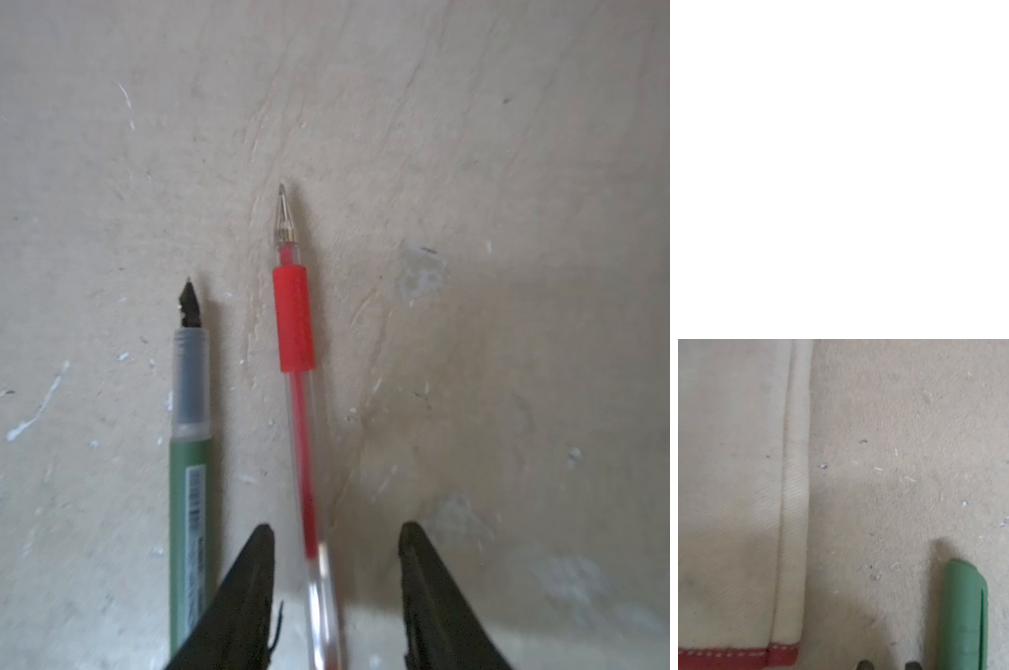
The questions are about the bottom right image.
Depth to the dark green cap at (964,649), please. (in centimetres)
9.4 centimetres
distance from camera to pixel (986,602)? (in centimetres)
10.3 centimetres
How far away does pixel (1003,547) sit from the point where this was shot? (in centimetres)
11.1 centimetres
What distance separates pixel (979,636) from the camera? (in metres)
0.096 metres
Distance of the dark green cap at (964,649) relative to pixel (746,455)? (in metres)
0.088 metres
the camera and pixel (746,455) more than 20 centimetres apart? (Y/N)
N
